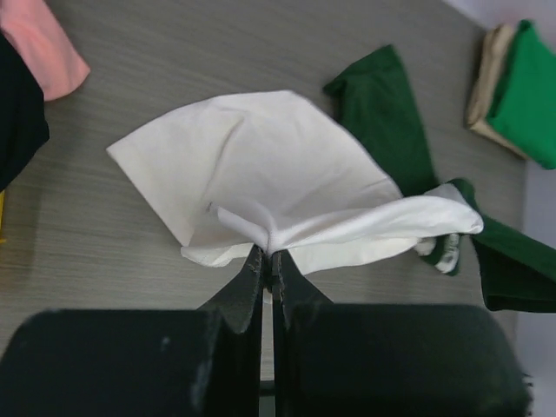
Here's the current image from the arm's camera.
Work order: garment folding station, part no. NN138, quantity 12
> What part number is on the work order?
The part number is NN138.
> Which is nearer in depth, the point at (294, 297) or the point at (119, 225)? Answer in a sentence.
The nearer one is the point at (294, 297).
> How much distance separates the camera from the shirt at (261, 165)? (Unit: centimetres) Answer in a sentence.
It's roughly 45.6 cm from the lens.
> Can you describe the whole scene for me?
A black gripper is pinching a white piece of fabric over a grey-brown surface. A dark green fabric item lies partly under and beside it, with a bright green folded item at the upper right. Pink and black fabric show at the left edge, along with a bit of something yellow.
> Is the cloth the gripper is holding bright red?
No, it's white.
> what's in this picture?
A wrist-camera view of a black gripper grasping white fabric on a greyish surface, with green, pink and black fabric around it.
> Camera distance of the point at (101, 16)? (Unit: centimetres) Answer in a sentence.
Its depth is about 38.1 cm.
> Who is nearer to the camera, the point at (403, 316) or the point at (334, 62)? Answer in a sentence.
The point at (403, 316) is nearer the lens.
